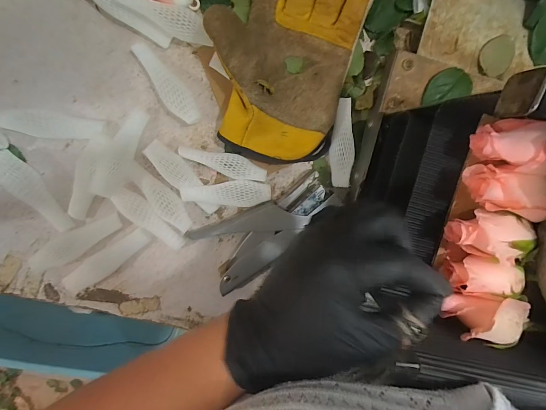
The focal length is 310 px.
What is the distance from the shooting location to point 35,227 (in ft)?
1.007

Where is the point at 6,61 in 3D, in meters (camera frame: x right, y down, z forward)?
(-0.245, -0.132, 0.287)

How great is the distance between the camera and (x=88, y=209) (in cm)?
31.1

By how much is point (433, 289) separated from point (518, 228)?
0.073 m

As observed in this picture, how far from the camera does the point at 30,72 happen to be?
288mm

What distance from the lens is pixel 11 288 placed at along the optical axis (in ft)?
1.026

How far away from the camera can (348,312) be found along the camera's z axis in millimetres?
153

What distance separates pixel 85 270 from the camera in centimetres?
31.5

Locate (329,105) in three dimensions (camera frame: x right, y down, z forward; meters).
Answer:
(0.054, -0.094, 0.296)

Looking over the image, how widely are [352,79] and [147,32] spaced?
0.199 meters

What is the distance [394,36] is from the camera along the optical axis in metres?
0.309

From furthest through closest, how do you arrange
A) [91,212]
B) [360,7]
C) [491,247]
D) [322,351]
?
[91,212]
[360,7]
[491,247]
[322,351]

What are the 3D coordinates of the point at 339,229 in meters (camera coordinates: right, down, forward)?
(0.036, 0.013, 0.169)

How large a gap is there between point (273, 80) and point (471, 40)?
196 millimetres

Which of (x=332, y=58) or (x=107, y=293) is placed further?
(x=107, y=293)

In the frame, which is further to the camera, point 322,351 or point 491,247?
point 491,247

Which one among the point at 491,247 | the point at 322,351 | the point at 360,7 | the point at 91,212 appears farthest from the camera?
the point at 91,212

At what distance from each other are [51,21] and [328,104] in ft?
0.873

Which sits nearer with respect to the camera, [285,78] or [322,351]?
[322,351]

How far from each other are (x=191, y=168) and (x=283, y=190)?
0.097m

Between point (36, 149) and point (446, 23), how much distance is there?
1.334ft

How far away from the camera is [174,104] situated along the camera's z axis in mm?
285

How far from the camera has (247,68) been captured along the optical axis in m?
0.267
